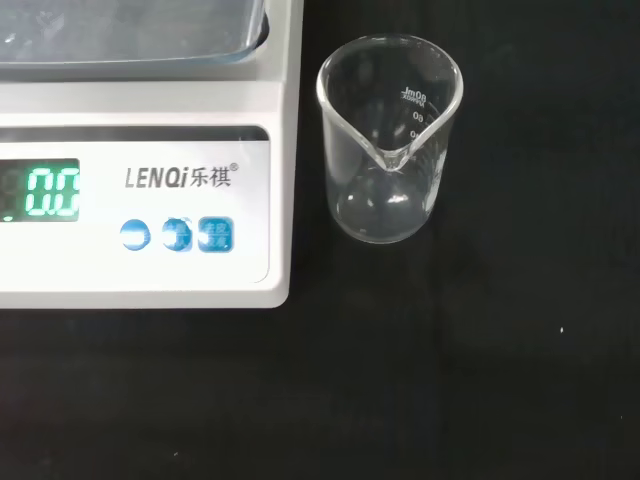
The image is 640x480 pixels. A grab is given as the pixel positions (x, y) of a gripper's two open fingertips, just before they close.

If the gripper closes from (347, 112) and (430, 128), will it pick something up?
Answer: No

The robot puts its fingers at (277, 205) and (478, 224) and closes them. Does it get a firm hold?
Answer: No

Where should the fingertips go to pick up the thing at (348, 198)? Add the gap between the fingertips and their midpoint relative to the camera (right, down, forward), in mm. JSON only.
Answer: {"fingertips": [[293, 127], [479, 143]], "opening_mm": 74, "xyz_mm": [25, -42, 245]}

